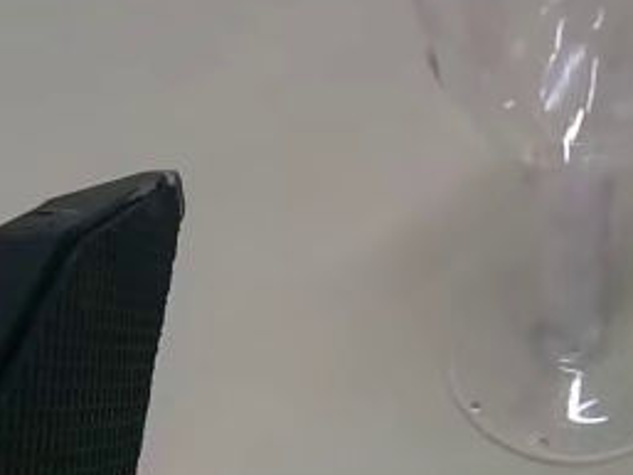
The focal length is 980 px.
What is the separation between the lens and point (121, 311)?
0.09 meters

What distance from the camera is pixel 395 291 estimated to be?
29.3 cm

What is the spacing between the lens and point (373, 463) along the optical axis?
0.847ft

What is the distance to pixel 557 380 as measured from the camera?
26.6 centimetres

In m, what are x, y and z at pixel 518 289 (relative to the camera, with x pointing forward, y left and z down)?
(0.287, -0.060, 0.015)

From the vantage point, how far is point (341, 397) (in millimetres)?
273

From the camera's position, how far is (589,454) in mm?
250

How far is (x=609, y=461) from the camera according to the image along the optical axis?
0.25 m

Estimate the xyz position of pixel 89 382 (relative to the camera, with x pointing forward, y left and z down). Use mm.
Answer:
(80, 17, 11)

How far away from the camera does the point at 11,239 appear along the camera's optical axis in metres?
0.08

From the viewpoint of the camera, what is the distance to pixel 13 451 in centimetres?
6.9
